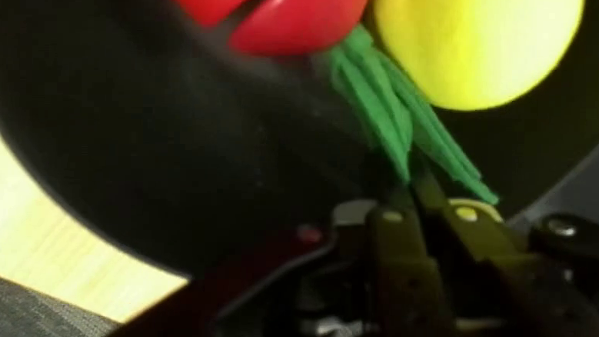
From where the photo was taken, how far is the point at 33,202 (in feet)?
0.750

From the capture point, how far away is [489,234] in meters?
0.118

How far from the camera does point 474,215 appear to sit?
0.129 m

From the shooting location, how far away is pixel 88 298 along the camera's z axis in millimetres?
256

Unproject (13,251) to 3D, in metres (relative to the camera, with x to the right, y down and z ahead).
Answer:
(-0.118, 0.034, 0.236)

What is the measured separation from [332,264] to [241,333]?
0.086ft

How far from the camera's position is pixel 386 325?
0.084m

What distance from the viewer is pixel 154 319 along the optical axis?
0.094m

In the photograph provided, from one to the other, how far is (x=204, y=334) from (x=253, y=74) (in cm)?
13.0

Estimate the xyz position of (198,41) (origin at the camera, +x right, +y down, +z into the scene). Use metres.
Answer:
(-0.034, -0.043, 0.193)

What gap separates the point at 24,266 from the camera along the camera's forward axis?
0.790 feet

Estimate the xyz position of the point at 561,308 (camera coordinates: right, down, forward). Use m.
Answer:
(0.041, 0.022, 0.087)

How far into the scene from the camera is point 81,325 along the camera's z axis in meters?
1.360

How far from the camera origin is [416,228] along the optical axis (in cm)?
11.8
